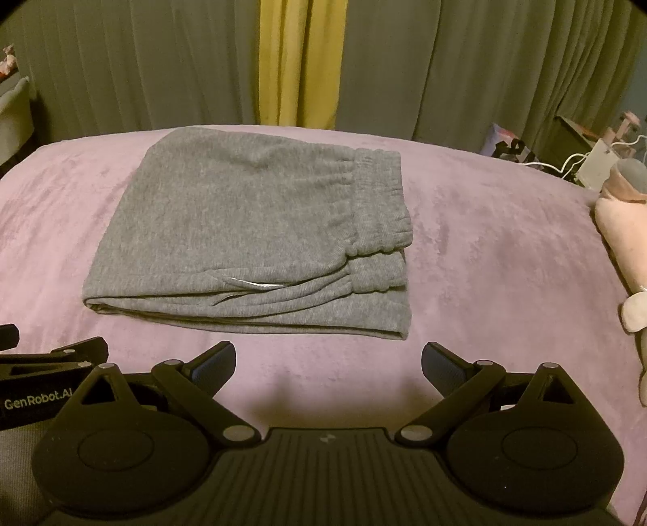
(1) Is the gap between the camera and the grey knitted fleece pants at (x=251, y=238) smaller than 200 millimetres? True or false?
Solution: false
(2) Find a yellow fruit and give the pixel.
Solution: not found
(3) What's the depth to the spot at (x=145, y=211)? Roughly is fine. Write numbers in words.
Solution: two hundred ninety-three millimetres
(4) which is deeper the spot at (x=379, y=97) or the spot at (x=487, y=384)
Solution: the spot at (x=379, y=97)
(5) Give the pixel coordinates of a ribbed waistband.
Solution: (x=380, y=219)
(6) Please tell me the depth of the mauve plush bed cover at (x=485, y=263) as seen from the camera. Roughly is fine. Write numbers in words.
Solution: three hundred forty-three millimetres
